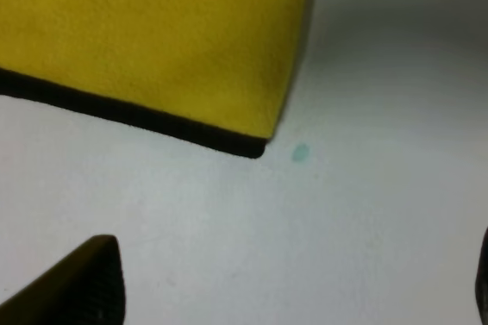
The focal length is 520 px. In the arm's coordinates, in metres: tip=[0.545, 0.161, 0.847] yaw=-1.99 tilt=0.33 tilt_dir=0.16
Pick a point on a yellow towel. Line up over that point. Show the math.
Yellow towel: pixel (159, 31)
Where the gripper would land: (328, 180)
Gap right in the image ≈ -0.067 m
Gap up in the image ≈ 0.063 m
Image right, in the arm's axes = (cos(yaw), sin(yaw)) = (cos(-1.99), sin(-1.99)) = (-0.407, -0.913)
Image up, in the arm's axes = (-sin(yaw), cos(yaw)) = (0.913, -0.407)
Move = gap right * image right + gap up * image up = -0.067 * (-0.407, -0.913) + 0.063 * (0.913, -0.407) = (0.085, 0.036) m
Goal = tip + move = (0.545, 0.161) + (0.085, 0.036) = (0.630, 0.197) m
Distance to move = sqrt(0.085^2 + 0.036^2) = 0.092 m
Lined up to begin with (within 0.02 m)? 0.092 >= 0.02, so no
